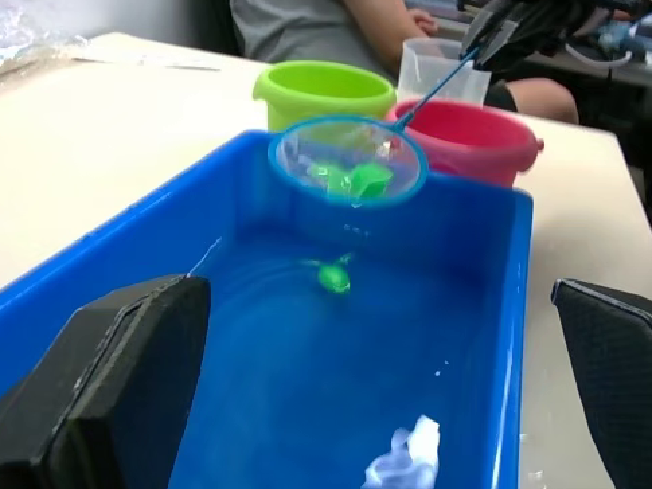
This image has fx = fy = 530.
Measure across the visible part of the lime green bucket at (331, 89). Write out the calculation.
Physical size: about 9.6 cm
Endpoints: (263, 99), (389, 82)
Size in the image = sqrt((389 - 263)^2 + (99 - 82)^2) = 127 px
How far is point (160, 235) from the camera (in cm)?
27.1
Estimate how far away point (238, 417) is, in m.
0.245
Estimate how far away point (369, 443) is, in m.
0.236
